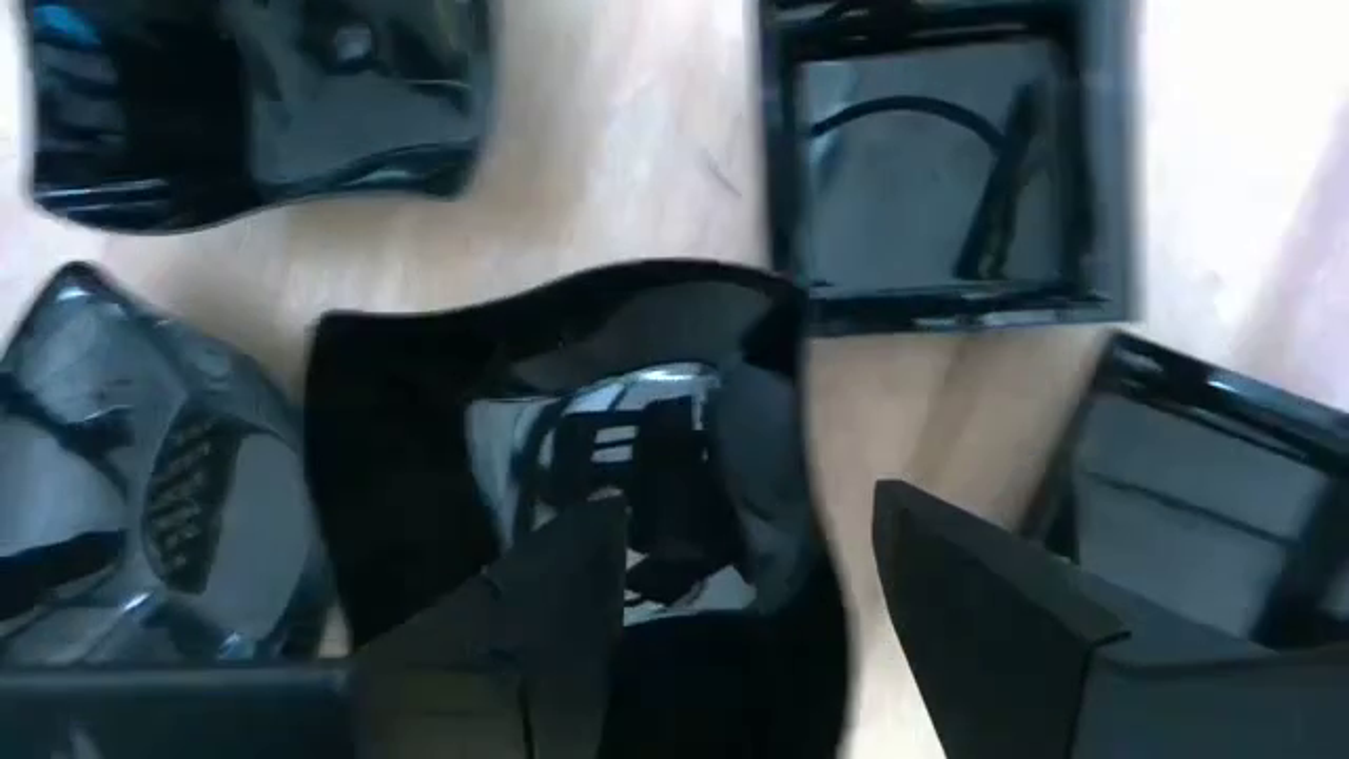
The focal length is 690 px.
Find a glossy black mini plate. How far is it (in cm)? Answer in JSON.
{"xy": [949, 106], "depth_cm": 12.1}
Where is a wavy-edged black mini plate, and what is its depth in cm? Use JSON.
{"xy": [226, 106], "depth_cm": 13.9}
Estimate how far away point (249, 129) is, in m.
0.142
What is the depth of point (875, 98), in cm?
12.3
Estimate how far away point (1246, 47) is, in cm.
12.1
